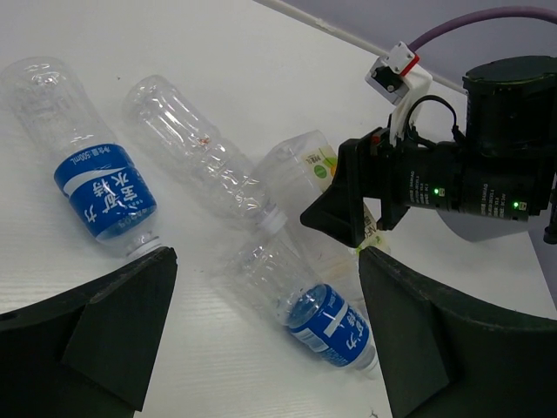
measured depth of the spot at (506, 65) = 0.228 m
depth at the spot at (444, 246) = 0.572 m
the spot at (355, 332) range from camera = 0.348 m
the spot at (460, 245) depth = 0.597 m
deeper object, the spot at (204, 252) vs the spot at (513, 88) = the spot at (204, 252)
